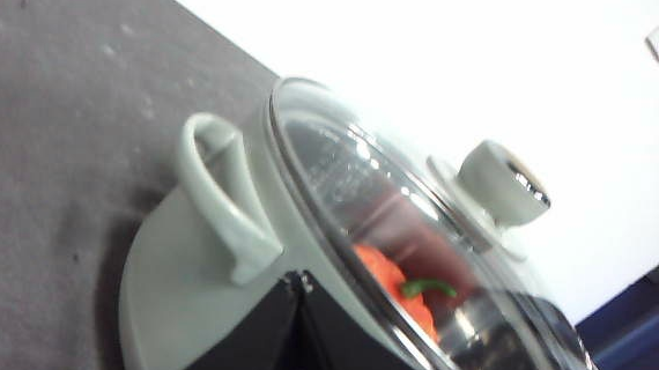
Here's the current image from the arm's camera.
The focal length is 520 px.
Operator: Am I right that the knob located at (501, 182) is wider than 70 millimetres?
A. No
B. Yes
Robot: A. No
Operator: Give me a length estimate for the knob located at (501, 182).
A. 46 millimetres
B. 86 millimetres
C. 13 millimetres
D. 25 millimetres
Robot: A. 46 millimetres
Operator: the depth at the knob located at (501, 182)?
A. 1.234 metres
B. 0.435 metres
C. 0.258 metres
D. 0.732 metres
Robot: C. 0.258 metres
